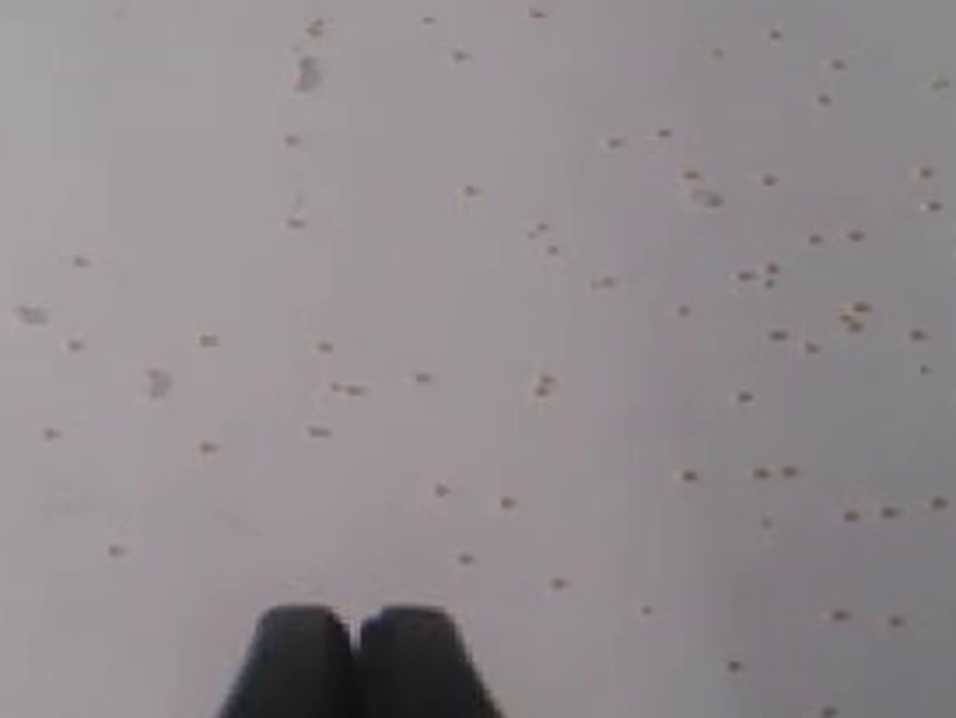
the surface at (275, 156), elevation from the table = 0.0 centimetres
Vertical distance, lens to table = 27.5 centimetres
